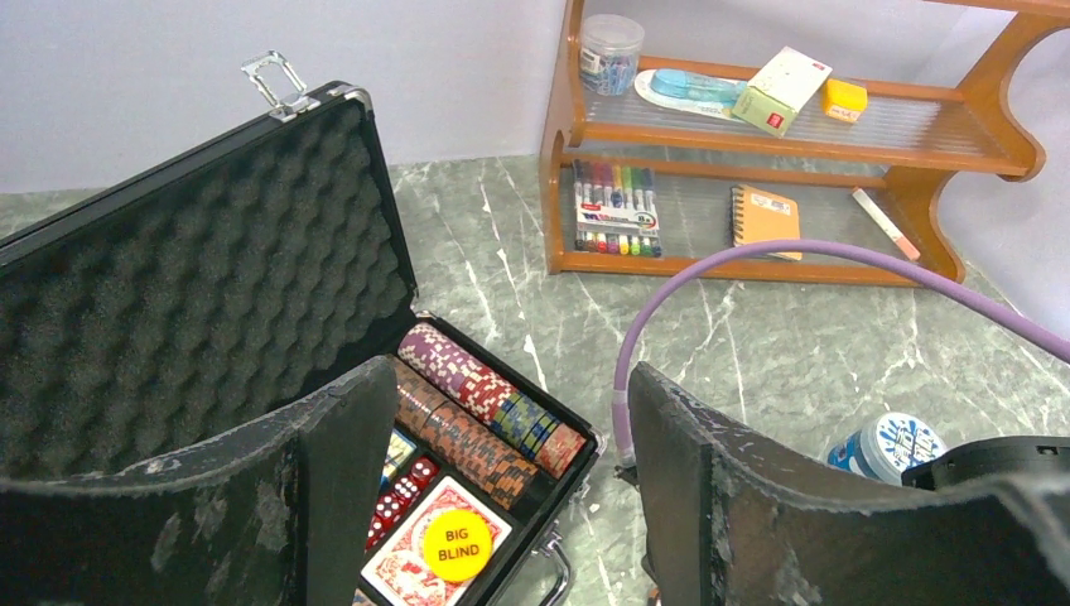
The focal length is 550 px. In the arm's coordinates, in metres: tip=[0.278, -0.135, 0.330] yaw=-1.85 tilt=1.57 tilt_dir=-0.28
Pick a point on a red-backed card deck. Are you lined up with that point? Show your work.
Red-backed card deck: pixel (395, 573)
Going straight down, the gripper lands at: (461, 603)
Error right in the picture ≈ -0.048 m
Error up in the picture ≈ 0.011 m
Picture right, in the arm's axes = (cos(yaw), sin(yaw)) = (cos(-1.85), sin(-1.85)) = (-0.276, -0.961)
Picture up, in the arm's axes = (-sin(yaw), cos(yaw)) = (0.961, -0.276)
Move = error right · picture right + error up · picture up = -0.048 · (-0.276, -0.961) + 0.011 · (0.961, -0.276) = (0.024, 0.043) m
Goal = tip + move = (0.278, -0.135) + (0.024, 0.043) = (0.302, -0.092) m
Length of the move = √(0.024² + 0.043²) = 0.049 m
Lined up (within 0.02 m)? 0.049 ≥ 0.02, so no
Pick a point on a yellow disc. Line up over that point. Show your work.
Yellow disc: pixel (458, 530)
Going straight down, the gripper lands at: (461, 603)
Error right in the picture ≈ -0.006 m
Error up in the picture ≈ 0.040 m
Picture right, in the arm's axes = (cos(yaw), sin(yaw)) = (cos(-1.85), sin(-1.85)) = (-0.276, -0.961)
Picture up, in the arm's axes = (-sin(yaw), cos(yaw)) = (0.961, -0.276)
Move = error right · picture right + error up · picture up = -0.006 · (-0.276, -0.961) + 0.040 · (0.961, -0.276) = (0.040, -0.005) m
Goal = tip + move = (0.278, -0.135) + (0.040, -0.005) = (0.318, -0.140) m
Length of the move = √(0.040² + (-0.005)²) = 0.040 m
Lined up before the move (within 0.02 m)? 0.040 ≥ 0.02, so no
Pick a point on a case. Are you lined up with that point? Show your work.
Case: pixel (206, 291)
Going straight down, the gripper lands at: (461, 603)
Error right in the picture ≈ -0.178 m
Error up in the picture ≈ 0.137 m
Picture right, in the arm's axes = (cos(yaw), sin(yaw)) = (cos(-1.85), sin(-1.85)) = (-0.276, -0.961)
Picture up, in the arm's axes = (-sin(yaw), cos(yaw)) = (0.961, -0.276)
Move = error right · picture right + error up · picture up = -0.178 · (-0.276, -0.961) + 0.137 · (0.961, -0.276) = (0.181, 0.133) m
Goal = tip + move = (0.278, -0.135) + (0.181, 0.133) = (0.459, -0.002) m
Length of the move = √(0.181² + 0.133²) = 0.225 m
Lined up (within 0.02 m)? 0.225 ≥ 0.02, so no
